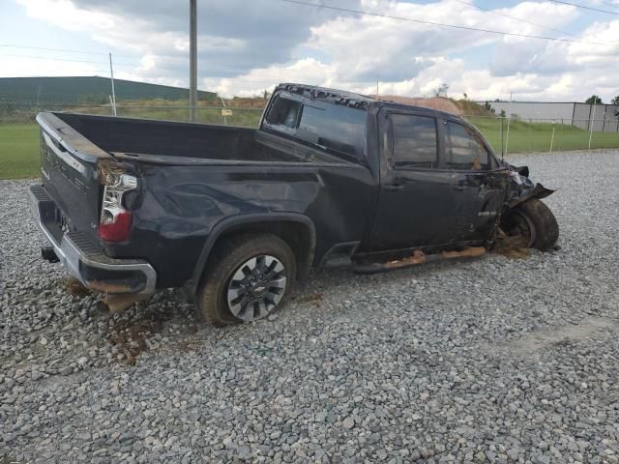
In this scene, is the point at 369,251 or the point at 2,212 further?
the point at 2,212

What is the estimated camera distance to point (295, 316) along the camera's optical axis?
14.1 feet

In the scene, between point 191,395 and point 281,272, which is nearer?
point 191,395

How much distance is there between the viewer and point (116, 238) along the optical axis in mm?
3244

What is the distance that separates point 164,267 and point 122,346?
71 cm

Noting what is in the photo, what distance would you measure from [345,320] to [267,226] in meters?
1.04

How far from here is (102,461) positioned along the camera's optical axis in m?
2.60

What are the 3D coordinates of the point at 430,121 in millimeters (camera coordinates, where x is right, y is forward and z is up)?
(1149, 4898, 1048)

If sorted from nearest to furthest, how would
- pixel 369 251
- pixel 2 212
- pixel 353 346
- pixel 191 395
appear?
pixel 191 395 < pixel 353 346 < pixel 369 251 < pixel 2 212

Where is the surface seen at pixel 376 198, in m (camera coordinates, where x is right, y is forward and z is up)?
(0.58, 4.47, 0.29)

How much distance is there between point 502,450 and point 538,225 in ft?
13.7

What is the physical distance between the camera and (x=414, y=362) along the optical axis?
3648mm

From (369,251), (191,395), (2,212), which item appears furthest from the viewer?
(2,212)

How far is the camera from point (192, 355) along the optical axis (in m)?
3.63

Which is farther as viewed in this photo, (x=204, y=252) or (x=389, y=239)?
(x=389, y=239)

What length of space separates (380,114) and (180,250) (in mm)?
2162

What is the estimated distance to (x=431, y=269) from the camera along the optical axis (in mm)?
5664

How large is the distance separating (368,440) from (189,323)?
185 cm

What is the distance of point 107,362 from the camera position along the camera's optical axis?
3496mm

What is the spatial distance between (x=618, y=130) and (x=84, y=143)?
6097cm

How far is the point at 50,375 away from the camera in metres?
3.32

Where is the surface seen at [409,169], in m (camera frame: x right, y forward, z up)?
(0.90, 4.67, 0.56)

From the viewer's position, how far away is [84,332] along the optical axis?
3.84 metres
